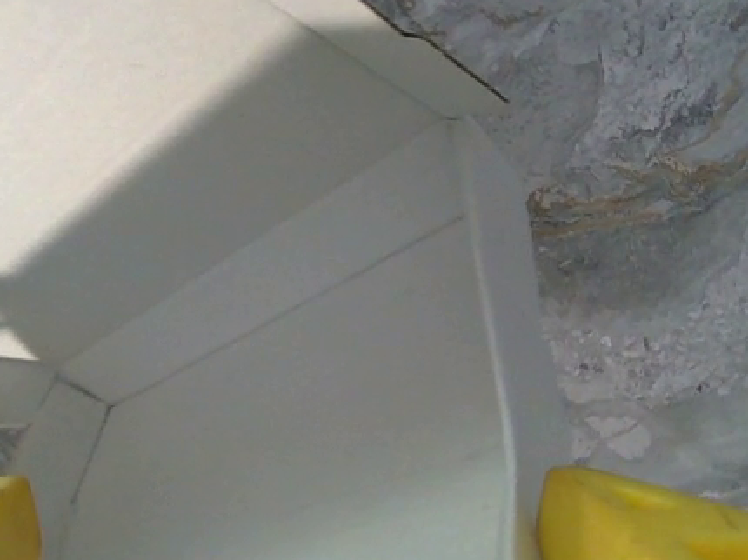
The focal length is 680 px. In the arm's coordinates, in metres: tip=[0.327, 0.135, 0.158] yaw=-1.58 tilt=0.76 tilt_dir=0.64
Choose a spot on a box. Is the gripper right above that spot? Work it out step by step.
Box: at (244, 180)
Going straight down, the gripper lands at: (506, 412)
Error right in the picture ≈ -0.045 m
Error up in the picture ≈ 0.065 m
Picture right, in the arm's axes = (cos(yaw), sin(yaw)) = (cos(-1.58), sin(-1.58)) = (-0.009, -1.000)
Picture up, in the arm's axes = (-sin(yaw), cos(yaw)) = (1.000, -0.009)
Move = error right × picture right + error up × picture up = -0.045 × (-0.009, -1.000) + 0.065 × (1.000, -0.009) = (0.065, 0.044) m
Target = tip + move = (0.327, 0.135) + (0.065, 0.044) = (0.392, 0.179) m
Length of the move = √(0.065² + 0.044²) = 0.078 m
Lined up (within 0.02 m)? 0.078 ≥ 0.02, so no
